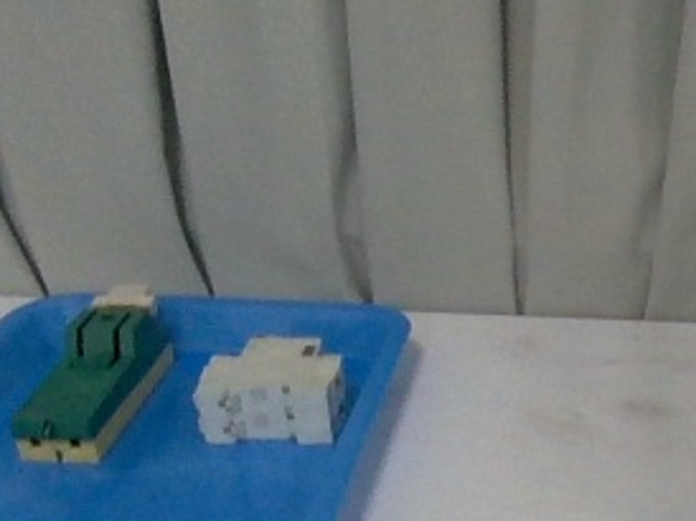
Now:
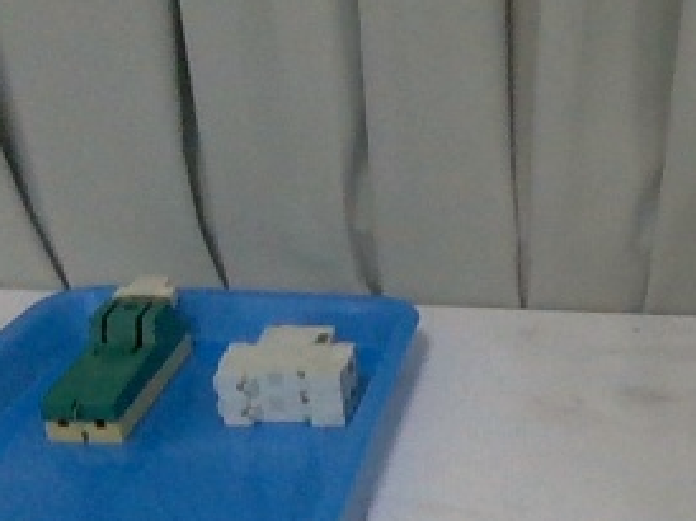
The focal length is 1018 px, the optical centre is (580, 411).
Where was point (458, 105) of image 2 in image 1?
[450, 105]
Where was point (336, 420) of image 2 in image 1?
[323, 438]
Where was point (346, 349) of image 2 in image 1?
[333, 362]
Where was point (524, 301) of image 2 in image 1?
[521, 307]
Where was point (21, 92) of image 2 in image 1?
out of view
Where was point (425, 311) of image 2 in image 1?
[417, 319]
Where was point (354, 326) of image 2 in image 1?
[342, 337]
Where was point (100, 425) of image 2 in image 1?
[74, 444]
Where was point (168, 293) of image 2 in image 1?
[148, 302]
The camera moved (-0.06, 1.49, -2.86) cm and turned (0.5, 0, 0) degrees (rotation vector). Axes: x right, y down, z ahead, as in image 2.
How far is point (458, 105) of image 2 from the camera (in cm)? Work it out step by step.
In image 1: (450, 105)
Lens distortion: small
With the camera's turn undone = (450, 105) rotated by (-0.5, 0, 0) degrees = (450, 115)
Parallax in y = 115 - 105 = 10 px
Pixels from centre = 115 - 411 = -296 px
Depth = (focal length * move down - pixels from centre * move ahead) / parallax = (1018 * 1.49 - (-296) * (-2.86)) / 10 = (1516.82 - 846.56) / 10 = 670.26 / 10 = 67.0 cm
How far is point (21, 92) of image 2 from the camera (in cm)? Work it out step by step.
In image 1: out of view, so can't triangulate
Depth by eye: about 67.6 cm
